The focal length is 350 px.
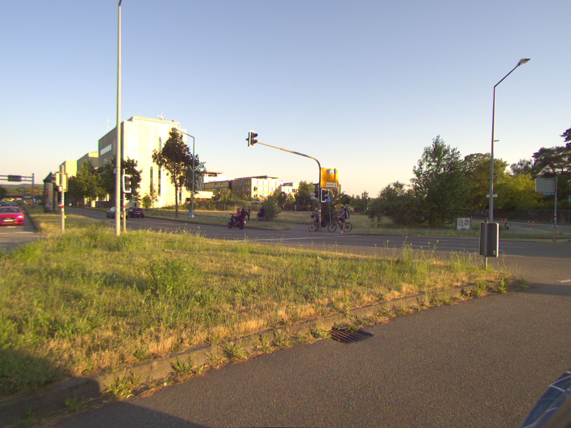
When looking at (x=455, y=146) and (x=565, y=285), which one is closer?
(x=565, y=285)

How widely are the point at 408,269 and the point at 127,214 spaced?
41607mm

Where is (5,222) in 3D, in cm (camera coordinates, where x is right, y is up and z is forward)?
(-2016, -55, 2495)

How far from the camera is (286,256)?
923cm

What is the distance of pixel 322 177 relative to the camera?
85.8 ft

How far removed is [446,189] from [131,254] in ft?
93.2

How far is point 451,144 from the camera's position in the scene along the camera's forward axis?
31214mm

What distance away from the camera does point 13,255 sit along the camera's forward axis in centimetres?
777

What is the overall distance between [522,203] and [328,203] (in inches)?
2014

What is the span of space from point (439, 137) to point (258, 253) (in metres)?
26.5

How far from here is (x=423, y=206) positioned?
102 ft

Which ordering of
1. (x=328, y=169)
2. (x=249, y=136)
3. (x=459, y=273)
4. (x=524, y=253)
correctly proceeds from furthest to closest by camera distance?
1. (x=328, y=169)
2. (x=249, y=136)
3. (x=524, y=253)
4. (x=459, y=273)

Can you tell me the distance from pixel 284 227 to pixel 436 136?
1534cm

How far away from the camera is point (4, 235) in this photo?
56.9ft

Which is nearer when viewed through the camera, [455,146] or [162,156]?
[455,146]

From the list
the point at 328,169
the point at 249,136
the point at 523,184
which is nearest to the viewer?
the point at 249,136

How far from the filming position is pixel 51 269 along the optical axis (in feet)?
22.5

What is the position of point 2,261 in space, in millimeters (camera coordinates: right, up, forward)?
(-6370, -1022, 7810)

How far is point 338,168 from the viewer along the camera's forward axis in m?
27.1

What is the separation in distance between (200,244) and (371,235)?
12911 mm

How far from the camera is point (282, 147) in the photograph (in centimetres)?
2370

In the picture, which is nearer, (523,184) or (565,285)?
(565,285)

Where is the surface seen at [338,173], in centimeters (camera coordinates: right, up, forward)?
(407, 299, 2711)
